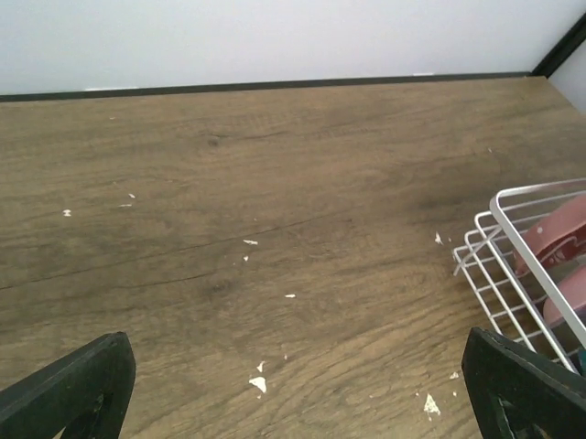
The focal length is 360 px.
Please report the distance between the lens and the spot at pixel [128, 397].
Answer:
about 93 millimetres
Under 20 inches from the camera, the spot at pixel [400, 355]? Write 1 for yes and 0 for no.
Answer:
1
